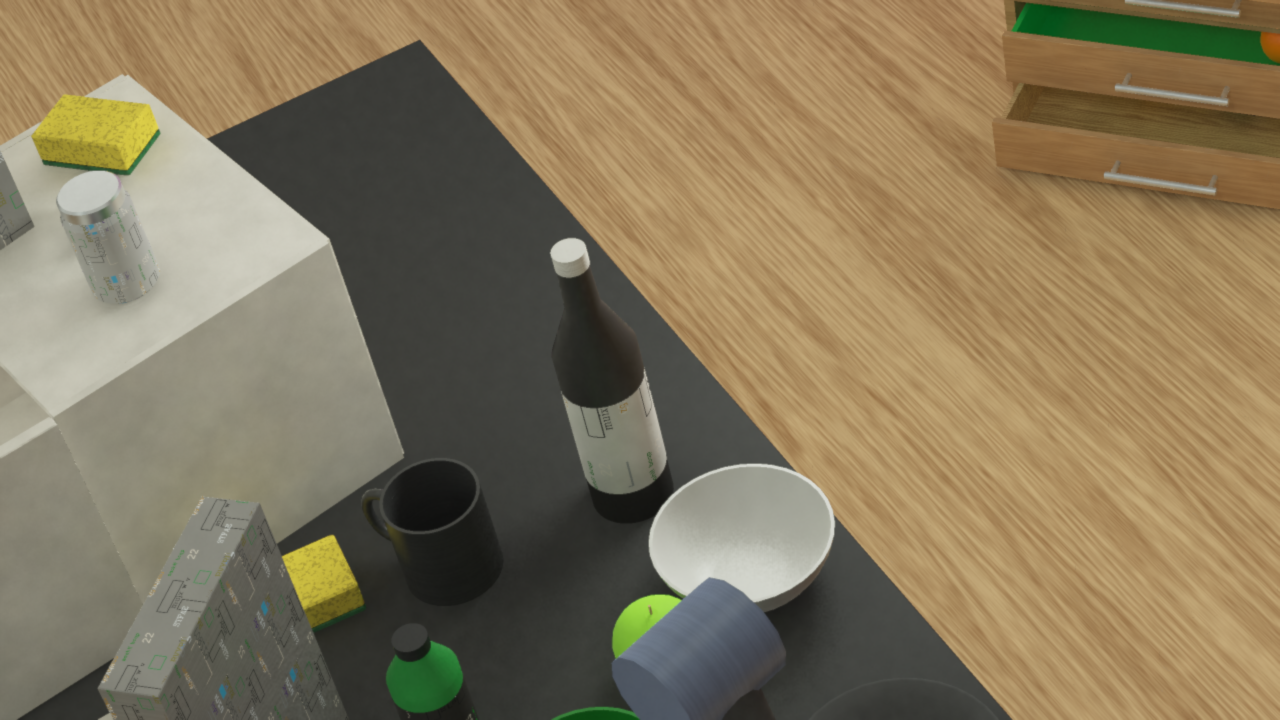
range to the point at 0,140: 4.4 m
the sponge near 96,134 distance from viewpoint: 2.4 m
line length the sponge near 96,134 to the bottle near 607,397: 0.6 m
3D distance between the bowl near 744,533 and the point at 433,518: 0.3 m
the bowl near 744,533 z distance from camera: 2.3 m
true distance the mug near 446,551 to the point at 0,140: 2.4 m
